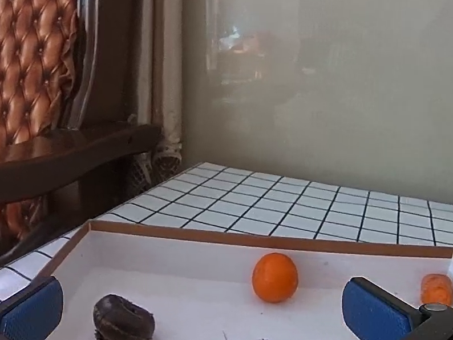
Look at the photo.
1. To reach the tangerine, which way would the dark shrivelled fruit near (124,321) need to slide across the image, right or left?
Right.
2. Is the tangerine to the left or right of the shallow white box lid in the image?
Left.
3. Is the tangerine narrow enough to fit between fingers that open to 0.02 meters?
No.
